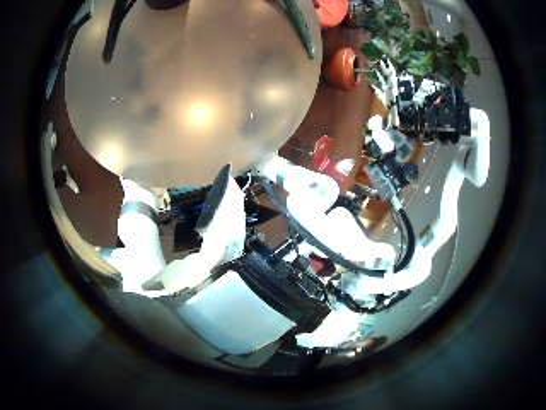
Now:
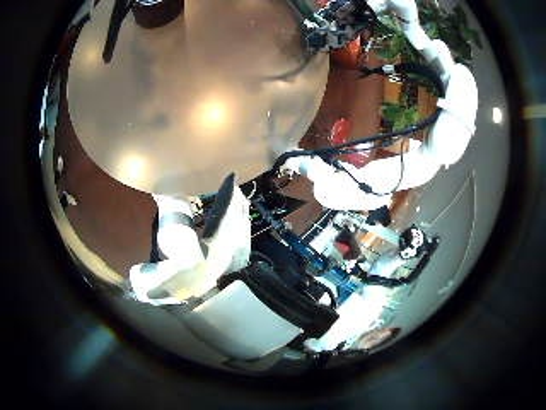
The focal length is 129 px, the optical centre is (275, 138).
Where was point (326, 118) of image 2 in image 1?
[310, 132]
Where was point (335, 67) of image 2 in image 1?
[325, 84]
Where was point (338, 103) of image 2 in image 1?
[324, 117]
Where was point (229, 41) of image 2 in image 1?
[225, 37]
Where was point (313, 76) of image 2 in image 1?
[301, 87]
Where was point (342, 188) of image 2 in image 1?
[317, 203]
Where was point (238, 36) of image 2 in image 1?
[235, 34]
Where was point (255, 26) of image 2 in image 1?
[253, 28]
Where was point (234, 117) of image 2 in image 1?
[216, 112]
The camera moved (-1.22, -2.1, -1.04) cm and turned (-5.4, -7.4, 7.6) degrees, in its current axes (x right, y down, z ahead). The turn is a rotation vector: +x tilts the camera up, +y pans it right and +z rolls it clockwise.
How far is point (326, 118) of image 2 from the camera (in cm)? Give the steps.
In image 1: (310, 132)
Lens distortion: small
With the camera's turn undone = (310, 132) rotated by (5.4, 7.4, -7.6) degrees = (327, 113)
Disparity in y = 113 - 118 = -5 px, too small to triangulate
Depth by eye ≈ 189.3 cm
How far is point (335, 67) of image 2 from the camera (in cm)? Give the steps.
In image 1: (325, 84)
Lens distortion: too large to triangulate
Depth by eye ≈ 176.1 cm
